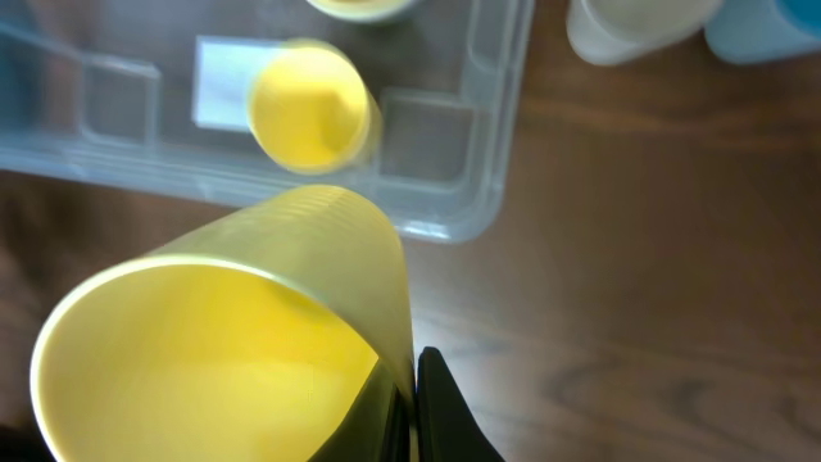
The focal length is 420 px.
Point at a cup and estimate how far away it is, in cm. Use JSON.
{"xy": [314, 117], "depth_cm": 26.3}
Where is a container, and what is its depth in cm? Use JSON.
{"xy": [112, 134], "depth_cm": 37.6}
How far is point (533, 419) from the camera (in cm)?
34.8
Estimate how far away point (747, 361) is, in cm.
31.6
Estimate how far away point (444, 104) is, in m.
0.327
